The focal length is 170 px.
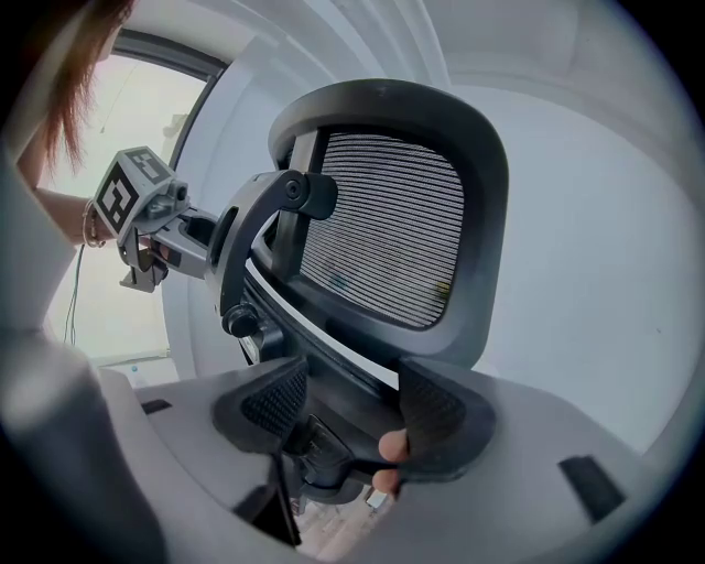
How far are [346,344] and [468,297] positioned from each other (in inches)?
3.22

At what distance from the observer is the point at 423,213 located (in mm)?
99

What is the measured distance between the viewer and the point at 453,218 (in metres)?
0.09

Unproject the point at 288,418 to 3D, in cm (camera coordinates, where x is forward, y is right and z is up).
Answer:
(6.7, -3.3, -7.2)

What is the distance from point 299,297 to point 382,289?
0.06m

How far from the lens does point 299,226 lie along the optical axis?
117mm

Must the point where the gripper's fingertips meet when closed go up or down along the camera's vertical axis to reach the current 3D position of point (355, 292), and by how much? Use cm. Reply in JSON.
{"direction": "up", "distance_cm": 4.4}

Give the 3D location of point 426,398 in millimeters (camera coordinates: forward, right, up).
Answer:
(60, 32, -53)

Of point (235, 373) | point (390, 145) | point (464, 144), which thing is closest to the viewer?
point (235, 373)

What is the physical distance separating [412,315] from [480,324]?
4.9 centimetres

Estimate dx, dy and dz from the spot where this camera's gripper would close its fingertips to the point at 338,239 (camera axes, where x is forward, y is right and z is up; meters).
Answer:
(0.008, -0.003, 0.081)

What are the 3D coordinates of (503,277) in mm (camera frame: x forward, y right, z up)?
(614, 696, 8)

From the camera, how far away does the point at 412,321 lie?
0.10 metres

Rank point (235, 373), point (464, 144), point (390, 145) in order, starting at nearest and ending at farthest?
point (235, 373)
point (464, 144)
point (390, 145)

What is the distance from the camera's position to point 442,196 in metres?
0.10

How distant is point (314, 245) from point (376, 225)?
4.7 centimetres

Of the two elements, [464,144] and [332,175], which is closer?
[464,144]

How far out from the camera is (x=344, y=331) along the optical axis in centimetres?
9.9

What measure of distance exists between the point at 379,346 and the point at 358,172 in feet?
0.39

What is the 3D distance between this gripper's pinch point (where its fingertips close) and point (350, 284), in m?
0.05

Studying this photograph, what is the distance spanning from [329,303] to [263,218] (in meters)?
0.07

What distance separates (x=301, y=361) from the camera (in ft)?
0.27

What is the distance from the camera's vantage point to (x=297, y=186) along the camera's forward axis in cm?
10.7

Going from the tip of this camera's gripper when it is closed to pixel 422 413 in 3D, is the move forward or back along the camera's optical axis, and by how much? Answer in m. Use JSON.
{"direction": "back", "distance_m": 0.044}

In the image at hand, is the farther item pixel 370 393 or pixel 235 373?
pixel 370 393

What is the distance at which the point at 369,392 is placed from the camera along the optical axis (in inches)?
3.27

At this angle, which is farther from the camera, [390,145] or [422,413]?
[390,145]
